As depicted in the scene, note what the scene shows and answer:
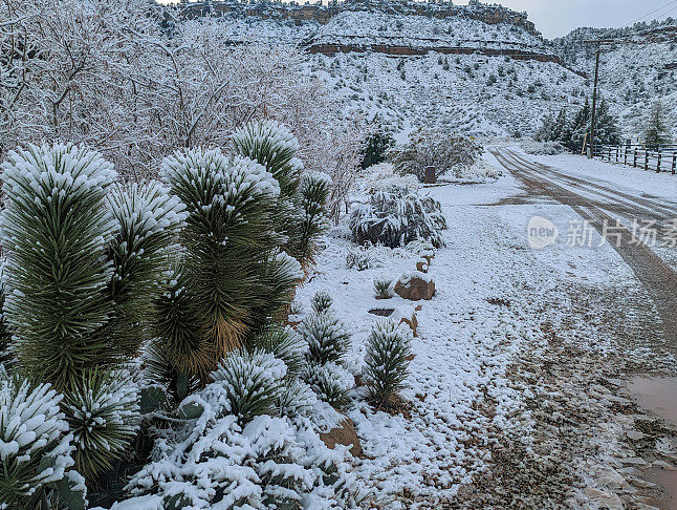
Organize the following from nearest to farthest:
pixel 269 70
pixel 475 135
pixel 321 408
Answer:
pixel 321 408 → pixel 269 70 → pixel 475 135

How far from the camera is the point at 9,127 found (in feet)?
10.9

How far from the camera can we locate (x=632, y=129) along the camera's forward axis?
49.4 m

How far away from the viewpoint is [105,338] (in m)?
1.72

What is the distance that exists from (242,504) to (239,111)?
4796 millimetres

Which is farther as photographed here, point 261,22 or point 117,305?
point 261,22

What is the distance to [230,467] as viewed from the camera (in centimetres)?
195

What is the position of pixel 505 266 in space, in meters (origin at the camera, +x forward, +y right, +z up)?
(8.07, 2.89, -0.18)

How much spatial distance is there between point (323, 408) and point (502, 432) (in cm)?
143

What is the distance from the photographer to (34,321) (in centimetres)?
155

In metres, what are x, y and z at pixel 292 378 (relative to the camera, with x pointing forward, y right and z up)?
(2.74, -0.26, -0.71)

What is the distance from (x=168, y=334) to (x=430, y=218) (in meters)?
8.01

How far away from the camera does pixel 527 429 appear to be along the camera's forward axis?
3594mm

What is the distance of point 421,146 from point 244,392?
18571mm

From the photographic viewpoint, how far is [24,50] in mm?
3440

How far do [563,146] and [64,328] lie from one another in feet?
152

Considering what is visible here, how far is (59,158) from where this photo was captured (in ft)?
4.90

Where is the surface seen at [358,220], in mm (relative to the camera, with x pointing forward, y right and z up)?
(9264, 407, 689)

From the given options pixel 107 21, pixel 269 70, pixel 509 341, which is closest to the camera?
pixel 107 21

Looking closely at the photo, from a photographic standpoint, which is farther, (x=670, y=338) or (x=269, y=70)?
(x=269, y=70)

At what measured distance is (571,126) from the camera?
4174 cm

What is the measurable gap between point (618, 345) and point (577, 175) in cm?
1932

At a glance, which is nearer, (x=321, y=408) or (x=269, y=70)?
(x=321, y=408)
